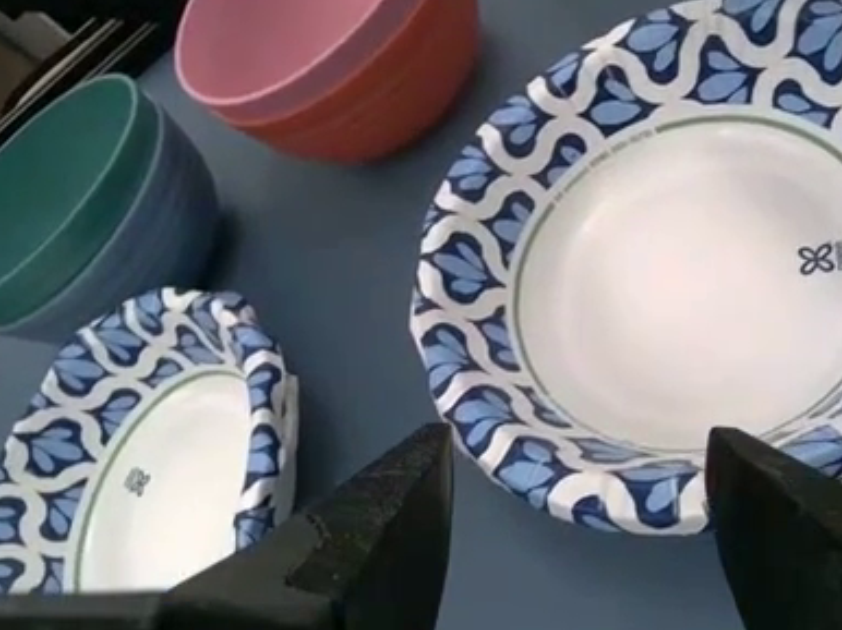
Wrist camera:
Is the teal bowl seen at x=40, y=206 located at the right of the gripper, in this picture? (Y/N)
N

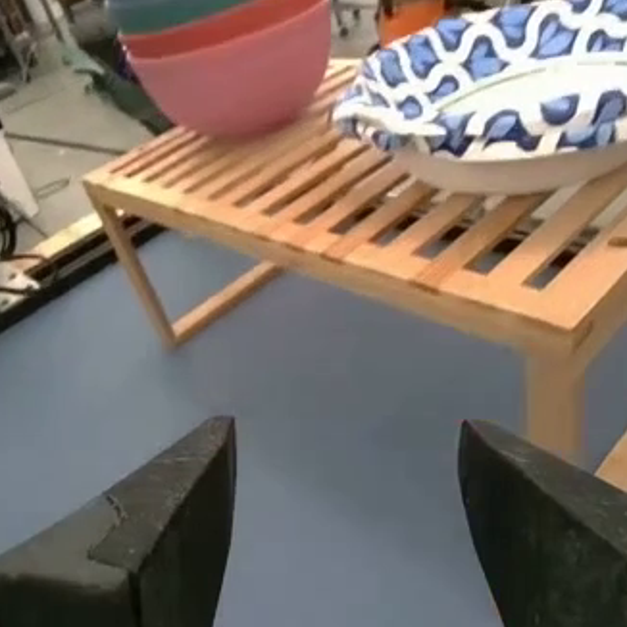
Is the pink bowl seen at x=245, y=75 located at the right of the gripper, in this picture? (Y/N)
N

